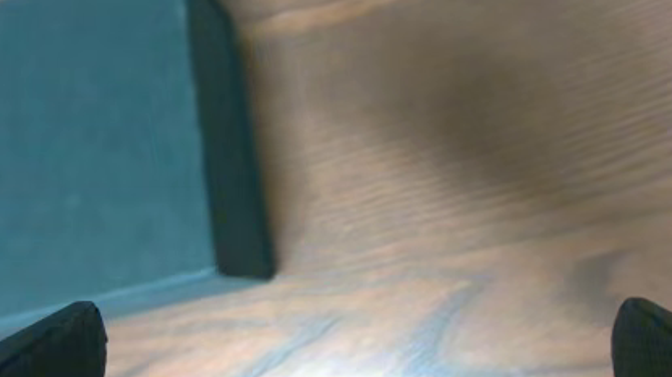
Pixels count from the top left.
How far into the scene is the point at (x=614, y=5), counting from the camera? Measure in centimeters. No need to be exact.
31
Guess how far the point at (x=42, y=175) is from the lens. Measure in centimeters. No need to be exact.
26
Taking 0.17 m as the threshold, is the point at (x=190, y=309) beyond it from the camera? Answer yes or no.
Yes.
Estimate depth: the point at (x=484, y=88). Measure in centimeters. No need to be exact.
31
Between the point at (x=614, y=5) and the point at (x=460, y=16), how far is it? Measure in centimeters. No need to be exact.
9
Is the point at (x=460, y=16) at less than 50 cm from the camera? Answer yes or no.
Yes.
